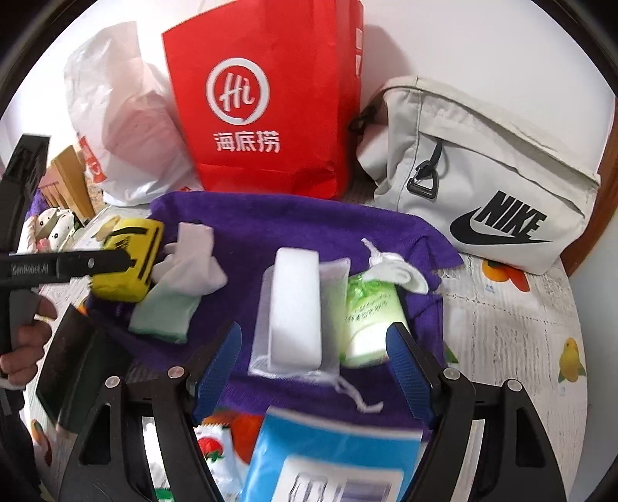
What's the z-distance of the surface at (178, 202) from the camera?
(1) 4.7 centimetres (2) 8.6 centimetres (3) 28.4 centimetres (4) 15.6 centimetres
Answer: (3) 28.4 centimetres
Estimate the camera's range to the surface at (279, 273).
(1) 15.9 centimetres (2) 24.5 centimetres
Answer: (1) 15.9 centimetres
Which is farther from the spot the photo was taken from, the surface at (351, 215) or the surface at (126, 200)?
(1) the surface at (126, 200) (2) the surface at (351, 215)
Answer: (1) the surface at (126, 200)
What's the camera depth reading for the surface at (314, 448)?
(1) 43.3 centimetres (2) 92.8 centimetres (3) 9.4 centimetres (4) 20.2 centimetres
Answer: (3) 9.4 centimetres
